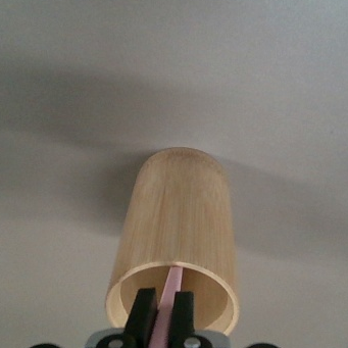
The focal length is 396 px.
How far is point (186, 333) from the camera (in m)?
0.12
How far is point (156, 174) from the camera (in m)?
0.28
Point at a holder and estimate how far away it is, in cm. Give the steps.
Position in the image: (174, 215)
Opposite edges: (121, 235), (233, 242)
Size in the image = √((233 − 121)² + (242 − 235)²) = 112 px
Physical size ≈ 6.8 cm
Depth = focal length × physical size ÷ size in the image = 396 × 6.8 ÷ 112 = 24.0 cm
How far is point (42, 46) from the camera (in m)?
0.27
